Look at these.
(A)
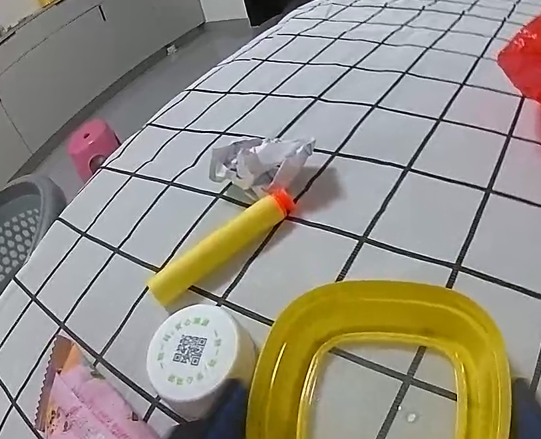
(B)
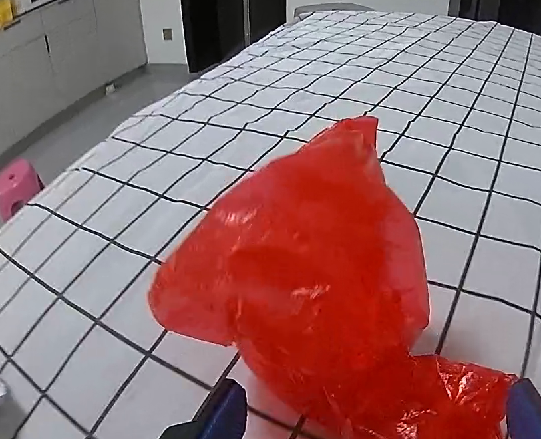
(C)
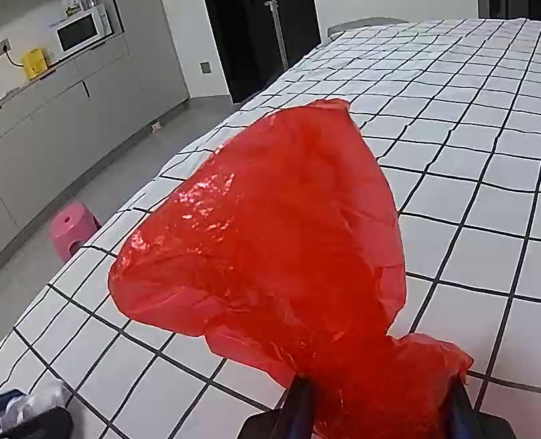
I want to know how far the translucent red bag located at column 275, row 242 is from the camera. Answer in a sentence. Relative to the camera, the translucent red bag located at column 275, row 242 sits at a depth of 97 mm.
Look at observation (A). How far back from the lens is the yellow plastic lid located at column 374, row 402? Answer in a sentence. The estimated depth of the yellow plastic lid located at column 374, row 402 from the camera is 114 mm.
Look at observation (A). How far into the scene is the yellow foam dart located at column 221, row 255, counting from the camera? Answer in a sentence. Measured from the camera, the yellow foam dart located at column 221, row 255 is 168 mm away.
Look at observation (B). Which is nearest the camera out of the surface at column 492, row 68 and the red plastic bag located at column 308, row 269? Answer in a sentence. Between the surface at column 492, row 68 and the red plastic bag located at column 308, row 269, the one more in the foreground is the red plastic bag located at column 308, row 269.
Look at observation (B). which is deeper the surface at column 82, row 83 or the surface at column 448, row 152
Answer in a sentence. Seen from the camera, of the surface at column 82, row 83 and the surface at column 448, row 152 the further one is the surface at column 82, row 83.
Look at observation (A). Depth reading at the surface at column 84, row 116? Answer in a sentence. From the lens, the surface at column 84, row 116 is about 2483 mm away.
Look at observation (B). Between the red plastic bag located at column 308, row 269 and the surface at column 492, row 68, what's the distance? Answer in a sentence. The vector from the red plastic bag located at column 308, row 269 to the surface at column 492, row 68 has a length of 481 mm.
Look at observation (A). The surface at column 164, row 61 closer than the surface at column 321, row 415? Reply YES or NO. NO
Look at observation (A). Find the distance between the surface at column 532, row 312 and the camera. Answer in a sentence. The surface at column 532, row 312 lies at roughly 117 mm from the camera.
